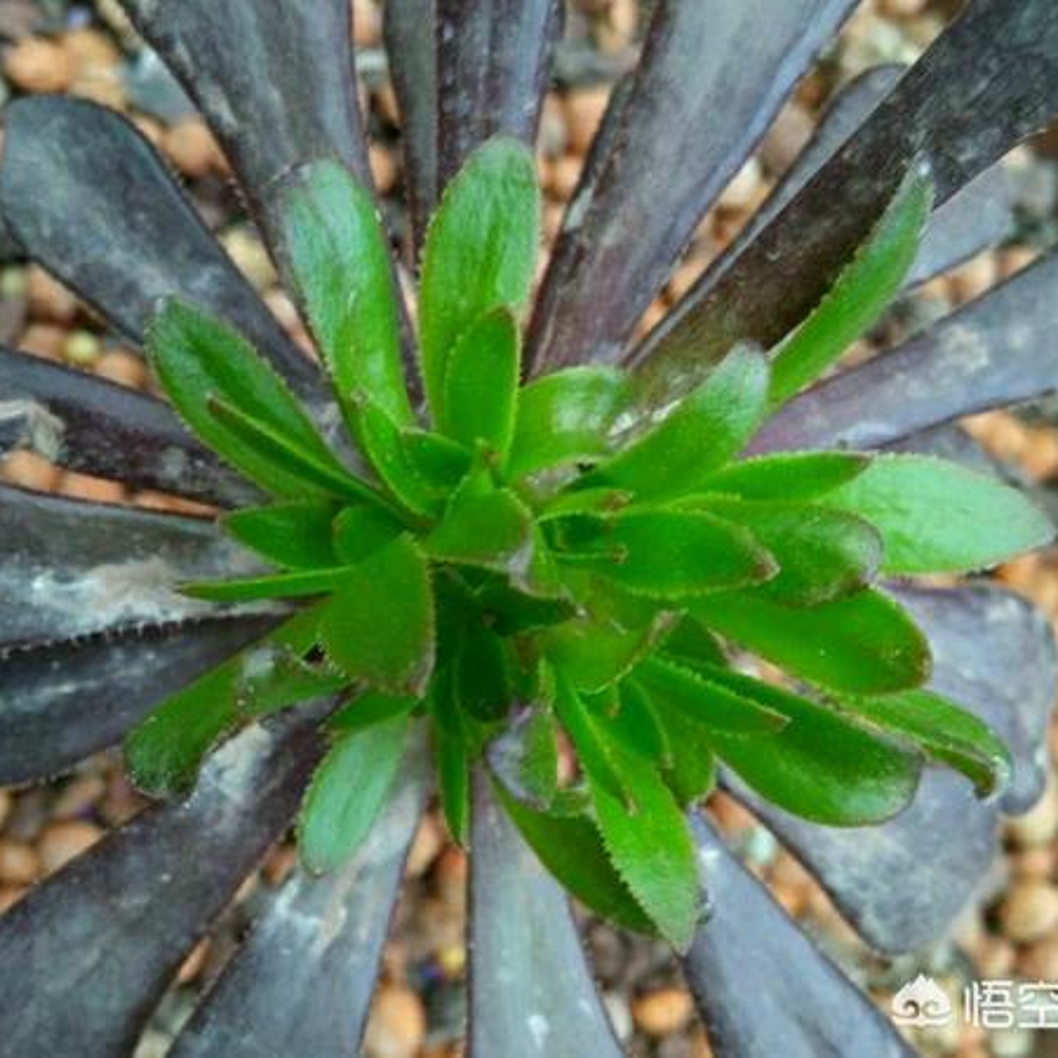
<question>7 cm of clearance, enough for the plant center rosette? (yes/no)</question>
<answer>No</answer>
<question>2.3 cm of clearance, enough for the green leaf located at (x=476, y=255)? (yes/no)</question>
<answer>Yes</answer>
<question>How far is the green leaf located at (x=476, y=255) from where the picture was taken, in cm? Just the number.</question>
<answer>27.5</answer>
